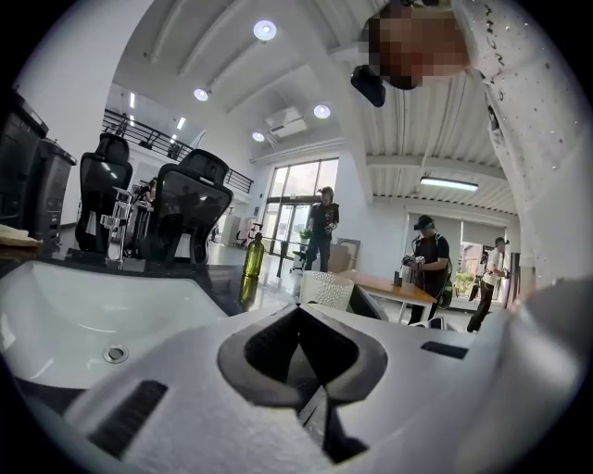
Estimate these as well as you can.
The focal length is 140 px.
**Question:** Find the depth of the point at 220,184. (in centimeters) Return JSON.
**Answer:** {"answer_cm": 78.9}

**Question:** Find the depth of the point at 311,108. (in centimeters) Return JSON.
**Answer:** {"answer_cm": 313.2}

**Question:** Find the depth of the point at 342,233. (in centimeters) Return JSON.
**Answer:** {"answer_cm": 376.2}

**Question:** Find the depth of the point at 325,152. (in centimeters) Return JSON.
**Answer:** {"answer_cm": 417.5}

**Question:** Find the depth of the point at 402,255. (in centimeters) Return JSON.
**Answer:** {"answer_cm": 293.5}

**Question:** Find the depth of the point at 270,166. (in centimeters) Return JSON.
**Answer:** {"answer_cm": 535.5}

